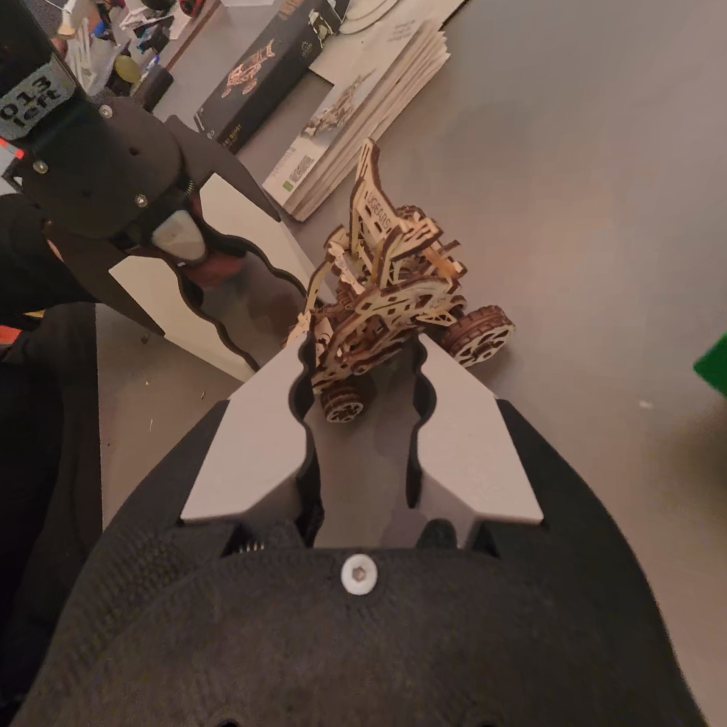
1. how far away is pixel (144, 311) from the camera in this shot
16.0 cm
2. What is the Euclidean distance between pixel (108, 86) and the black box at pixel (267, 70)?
60.3 cm
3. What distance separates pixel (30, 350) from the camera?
44.7 cm
